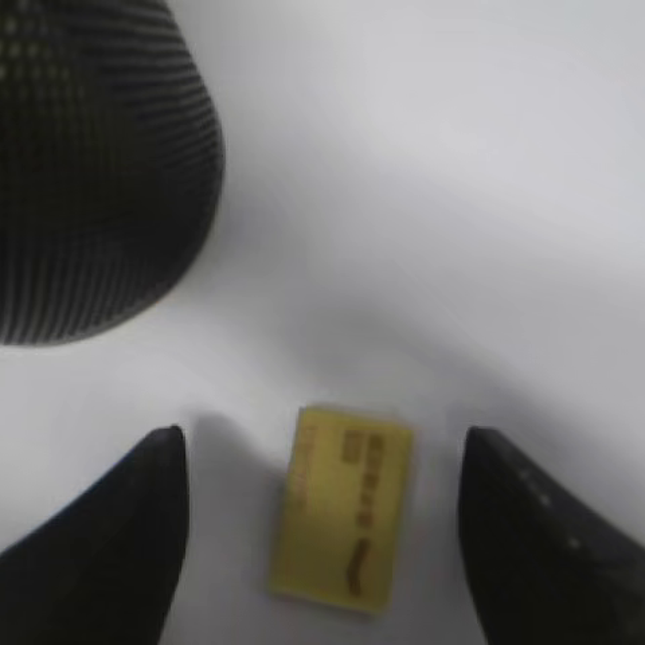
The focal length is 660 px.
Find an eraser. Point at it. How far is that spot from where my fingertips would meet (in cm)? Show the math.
Where the fingertips would meet: at (318, 473), depth ≈ 12.0 cm
Eraser: at (343, 508), depth ≈ 11.8 cm
Forward = object depth − fingertip depth = 11.8 − 12.0 = -0.2 cm
Right of the fingertips ≈ 0.4 cm
Down from the fingertips ≈ 0.6 cm
Total distance = √(forward² + right² + down²) = √((-0.2)² + 0.4² + 0.6²) = 0.7 cm
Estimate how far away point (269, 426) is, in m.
0.132
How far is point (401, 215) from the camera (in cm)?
13.8
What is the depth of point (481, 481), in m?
0.105
